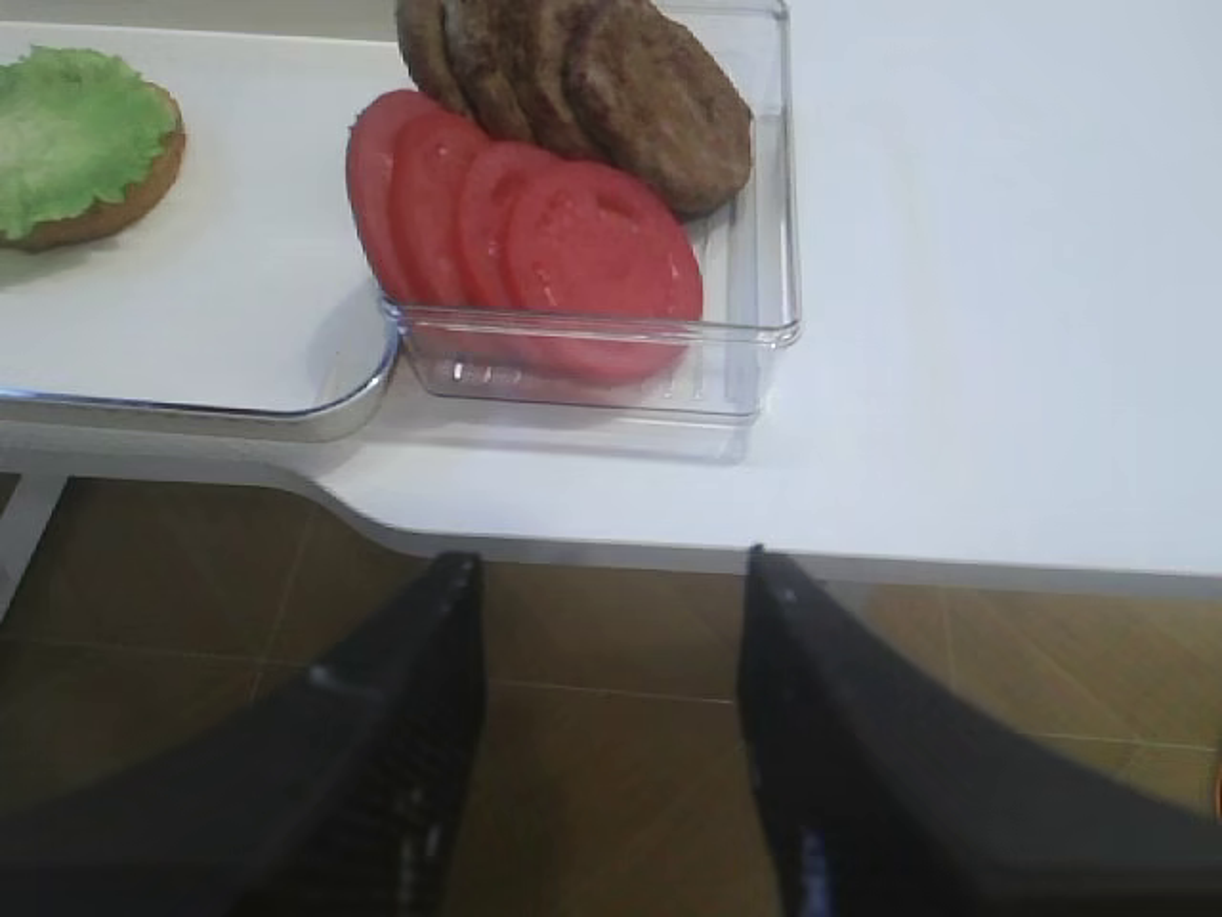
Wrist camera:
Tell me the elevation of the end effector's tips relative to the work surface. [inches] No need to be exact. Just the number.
6
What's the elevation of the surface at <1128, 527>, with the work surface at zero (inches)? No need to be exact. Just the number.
0
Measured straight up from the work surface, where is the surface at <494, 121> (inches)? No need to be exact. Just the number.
2
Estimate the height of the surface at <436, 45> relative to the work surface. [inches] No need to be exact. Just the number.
3
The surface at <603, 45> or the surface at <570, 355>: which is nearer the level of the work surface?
surface at <570, 355>
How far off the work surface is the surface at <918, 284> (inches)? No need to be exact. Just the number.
0
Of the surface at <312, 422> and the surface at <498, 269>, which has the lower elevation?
surface at <312, 422>
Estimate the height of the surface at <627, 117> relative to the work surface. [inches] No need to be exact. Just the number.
2
